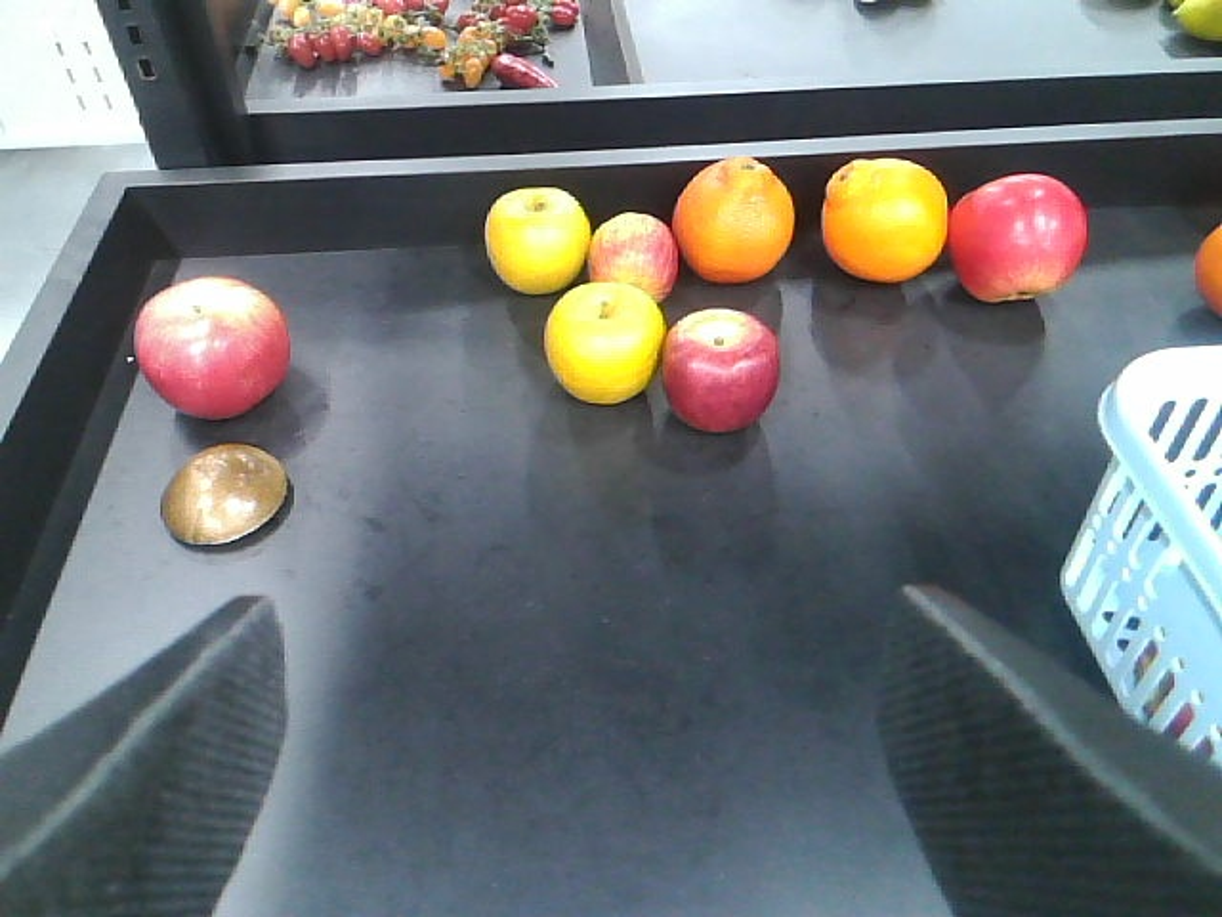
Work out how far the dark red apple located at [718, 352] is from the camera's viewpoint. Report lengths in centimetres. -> 59.2
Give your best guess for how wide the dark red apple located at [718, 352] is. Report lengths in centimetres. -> 7.2
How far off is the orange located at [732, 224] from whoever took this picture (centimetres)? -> 69.4
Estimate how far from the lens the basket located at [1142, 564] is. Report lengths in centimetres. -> 43.6
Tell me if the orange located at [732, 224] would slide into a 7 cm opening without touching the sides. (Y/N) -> N
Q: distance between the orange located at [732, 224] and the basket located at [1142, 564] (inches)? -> 14.3
